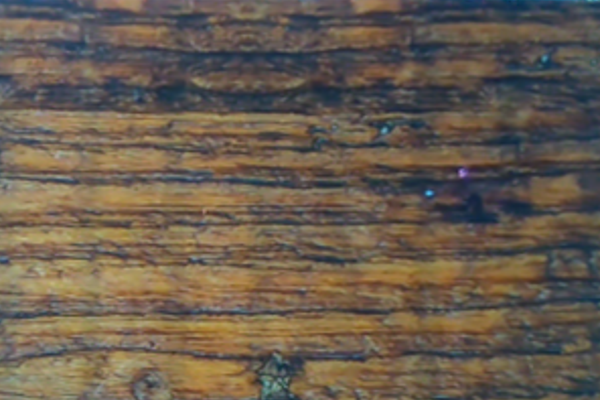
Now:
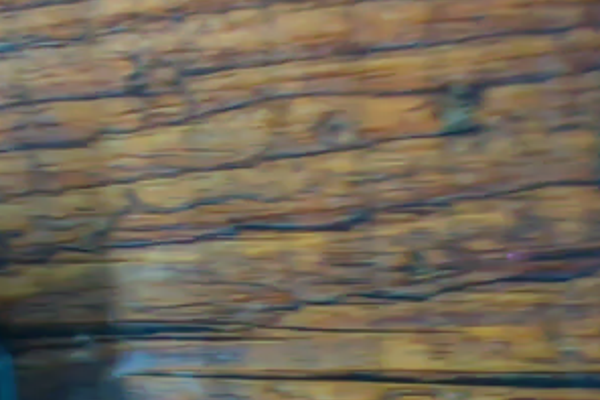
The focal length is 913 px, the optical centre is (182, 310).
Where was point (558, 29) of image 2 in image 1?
[380, 311]
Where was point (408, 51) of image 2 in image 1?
[230, 317]
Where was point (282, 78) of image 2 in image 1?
[103, 329]
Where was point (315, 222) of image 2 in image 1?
out of view
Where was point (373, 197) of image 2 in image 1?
out of view
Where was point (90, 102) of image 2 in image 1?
out of view
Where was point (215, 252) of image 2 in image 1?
out of view
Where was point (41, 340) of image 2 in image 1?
out of view
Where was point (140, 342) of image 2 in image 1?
out of view
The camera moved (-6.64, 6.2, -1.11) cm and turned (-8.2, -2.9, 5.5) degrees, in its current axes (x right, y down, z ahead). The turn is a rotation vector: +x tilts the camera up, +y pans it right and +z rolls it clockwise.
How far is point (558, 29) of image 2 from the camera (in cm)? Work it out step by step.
Same point in image 1: (380, 311)
Lens distortion: small
Corrected for the turn = (380, 311) rotated by (8.2, 2.9, -5.5) degrees = (424, 157)
Parallax in x = 424 - 558 = -134 px
Pixels from centre = 424 - 182 = 242 px
Depth = (focal length * move right - pixels from centre * move ahead) / parallax = (913 * (-6.64) - 242 * (-1.11)) / (-134) = (-6062.32 - (-268.62)) / (-134) = -5793.7 / (-134) = 43.2 cm
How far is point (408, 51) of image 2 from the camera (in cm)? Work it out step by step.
Same point in image 1: (230, 317)
Lens distortion: small
Corrected for the turn = (230, 317) rotated by (8.2, 2.9, -5.5) degrees = (271, 179)
Parallax in x = 271 - 408 = -137 px
Pixels from centre = 271 - 182 = 89 px
Depth = (focal length * move right - pixels from centre * move ahead) / parallax = (913 * (-6.64) - 89 * (-1.11)) / (-137) = (-6062.32 - (-98.79)) / (-137) = -5963.53 / (-137) = 43.5 cm
